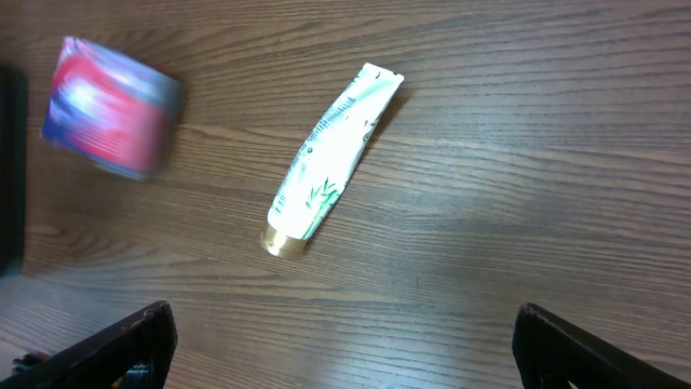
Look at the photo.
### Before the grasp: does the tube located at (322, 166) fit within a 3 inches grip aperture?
yes

